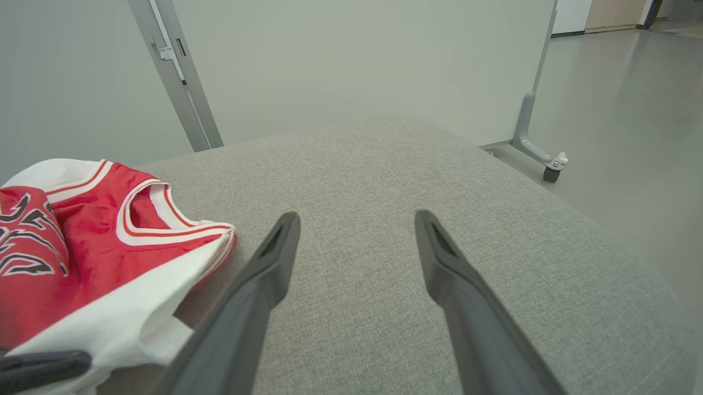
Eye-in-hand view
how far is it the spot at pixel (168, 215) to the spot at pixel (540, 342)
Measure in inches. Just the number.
12.6
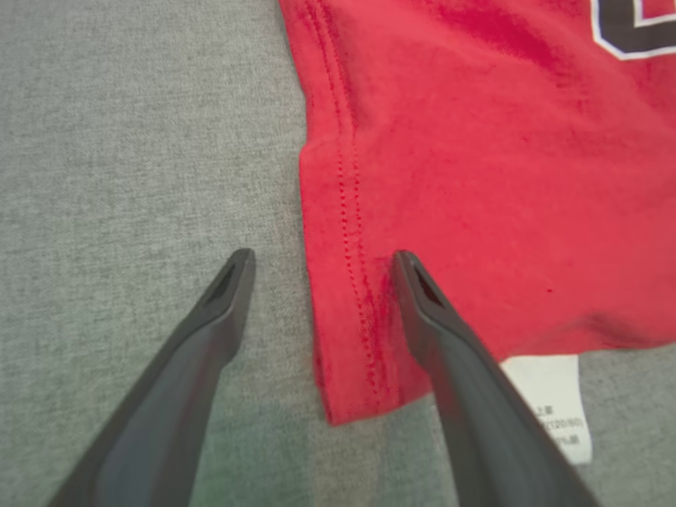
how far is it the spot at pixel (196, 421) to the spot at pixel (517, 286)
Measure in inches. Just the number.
4.1
